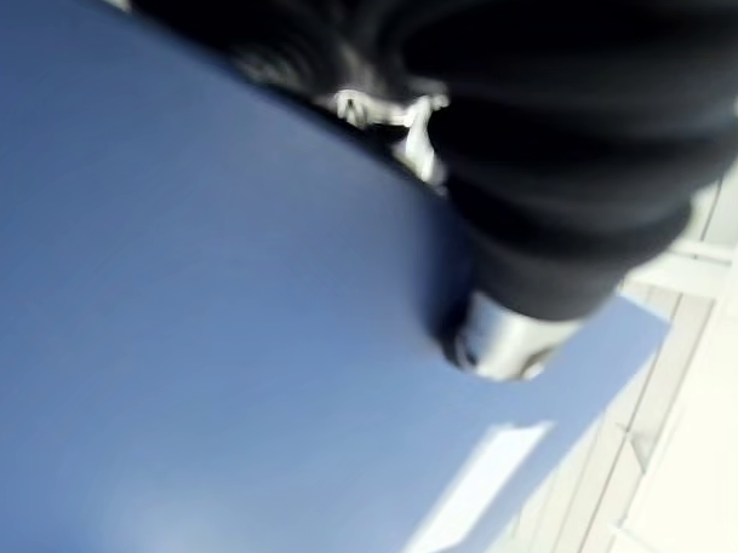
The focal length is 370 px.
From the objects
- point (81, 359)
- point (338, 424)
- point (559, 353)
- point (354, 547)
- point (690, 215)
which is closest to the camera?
point (690, 215)

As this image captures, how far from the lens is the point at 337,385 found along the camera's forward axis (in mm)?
88

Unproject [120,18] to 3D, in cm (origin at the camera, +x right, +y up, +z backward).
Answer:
(-2.8, 2.9, -4.2)

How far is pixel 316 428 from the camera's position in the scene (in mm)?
91

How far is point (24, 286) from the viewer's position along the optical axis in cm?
6.4

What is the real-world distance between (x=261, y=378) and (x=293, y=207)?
0.035m

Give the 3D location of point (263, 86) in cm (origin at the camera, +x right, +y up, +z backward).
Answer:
(-1.4, 2.6, -5.1)

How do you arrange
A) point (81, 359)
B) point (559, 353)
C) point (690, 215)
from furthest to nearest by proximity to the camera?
point (559, 353) > point (81, 359) > point (690, 215)

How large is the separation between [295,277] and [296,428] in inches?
1.61

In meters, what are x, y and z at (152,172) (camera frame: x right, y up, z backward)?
(-0.027, 0.013, -0.047)

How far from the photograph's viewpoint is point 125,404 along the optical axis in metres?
0.080

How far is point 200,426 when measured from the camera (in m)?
0.075

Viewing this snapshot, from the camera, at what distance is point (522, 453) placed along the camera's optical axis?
176 mm

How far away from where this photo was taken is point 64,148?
0.140 ft

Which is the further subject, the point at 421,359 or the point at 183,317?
the point at 421,359

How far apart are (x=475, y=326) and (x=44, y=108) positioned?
74 mm

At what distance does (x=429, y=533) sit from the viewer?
170 mm

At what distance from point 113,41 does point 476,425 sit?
0.150m

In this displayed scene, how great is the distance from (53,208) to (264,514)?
0.089 m

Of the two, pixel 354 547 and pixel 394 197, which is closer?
pixel 394 197

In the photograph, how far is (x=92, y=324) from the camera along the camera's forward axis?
7.2cm

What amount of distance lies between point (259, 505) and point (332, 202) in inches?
3.22

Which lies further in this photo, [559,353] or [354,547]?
[354,547]
